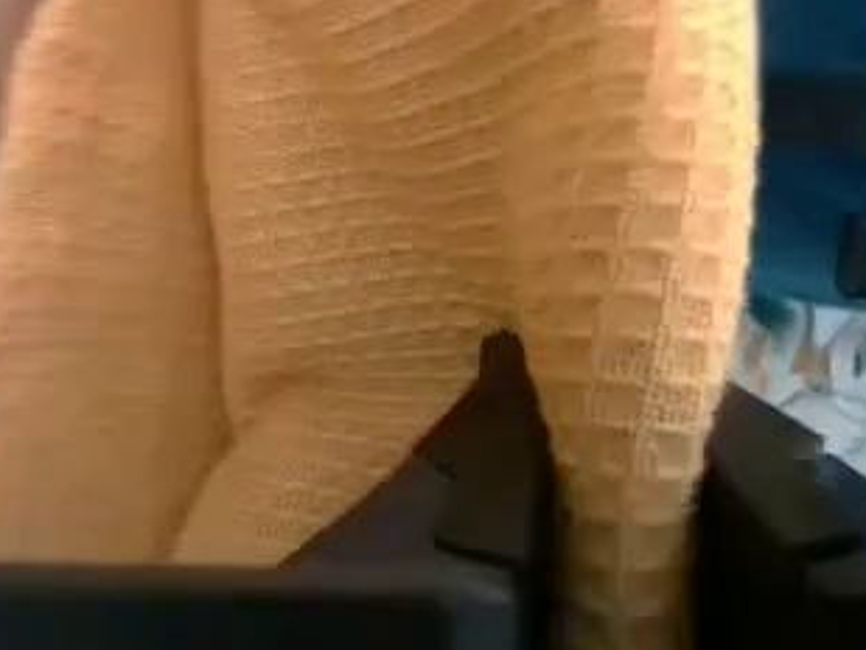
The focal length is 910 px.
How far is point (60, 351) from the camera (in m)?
0.10
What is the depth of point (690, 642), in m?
0.08
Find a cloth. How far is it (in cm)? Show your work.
Location: (379, 127)
Edge pixels: (2, 132), (746, 238)
Span in the image = √((746 − 2)² + (238 − 132)²) = 752 px
Real span ≈ 7.7 cm
Distance = focal length × real span / span in the image = 910 × 7.7 / 752 = 9.3 cm
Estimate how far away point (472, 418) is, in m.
0.08
